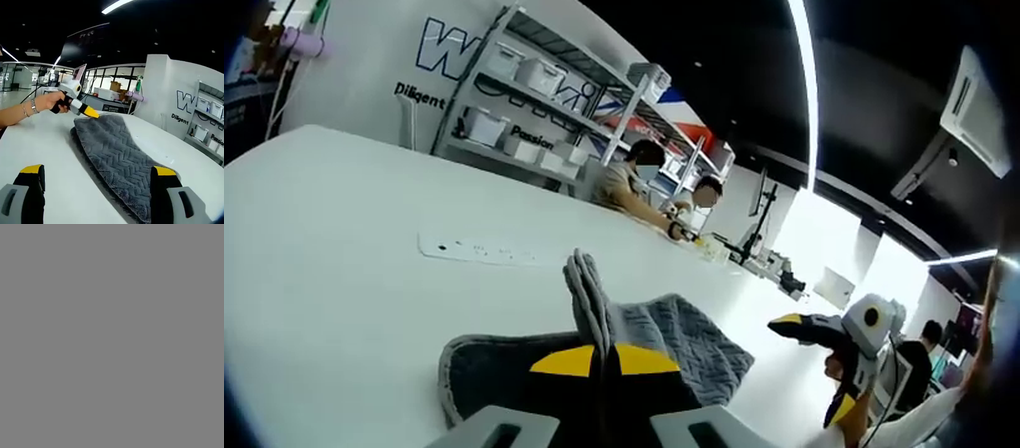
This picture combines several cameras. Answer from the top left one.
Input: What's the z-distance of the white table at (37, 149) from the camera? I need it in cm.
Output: 19.4 cm
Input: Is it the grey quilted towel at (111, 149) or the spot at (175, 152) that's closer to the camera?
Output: the grey quilted towel at (111, 149)
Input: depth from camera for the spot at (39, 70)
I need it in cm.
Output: 235.3 cm
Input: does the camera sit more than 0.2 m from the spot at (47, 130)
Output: yes
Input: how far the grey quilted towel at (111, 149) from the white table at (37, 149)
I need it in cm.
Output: 20.8 cm
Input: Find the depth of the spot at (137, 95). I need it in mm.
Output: 2357 mm
